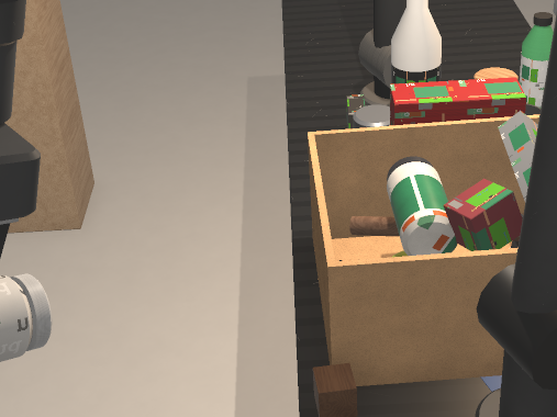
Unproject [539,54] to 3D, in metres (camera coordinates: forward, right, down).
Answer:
(1.542, 0.427, -0.252)

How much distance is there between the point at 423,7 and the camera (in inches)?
54.73

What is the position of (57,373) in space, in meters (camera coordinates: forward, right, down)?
(2.048, -0.477, 0.357)

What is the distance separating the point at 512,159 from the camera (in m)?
1.119

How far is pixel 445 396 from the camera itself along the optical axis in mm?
1056

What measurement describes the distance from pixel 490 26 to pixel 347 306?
1099 mm

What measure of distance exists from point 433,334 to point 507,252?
0.126m

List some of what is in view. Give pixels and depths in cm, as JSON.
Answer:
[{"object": "cube", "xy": [335, 392], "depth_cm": 101.6}, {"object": "box", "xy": [485, 216], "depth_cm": 104.2}, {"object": "bottle", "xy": [536, 58], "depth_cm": 154.8}]

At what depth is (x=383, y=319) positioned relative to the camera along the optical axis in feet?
3.368

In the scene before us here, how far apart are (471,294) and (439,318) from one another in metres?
0.045

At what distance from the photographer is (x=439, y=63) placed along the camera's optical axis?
143.5 cm

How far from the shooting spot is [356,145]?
4.076ft

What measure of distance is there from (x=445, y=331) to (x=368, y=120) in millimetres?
416

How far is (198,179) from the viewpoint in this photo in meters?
2.707

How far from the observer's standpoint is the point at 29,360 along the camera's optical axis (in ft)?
6.858
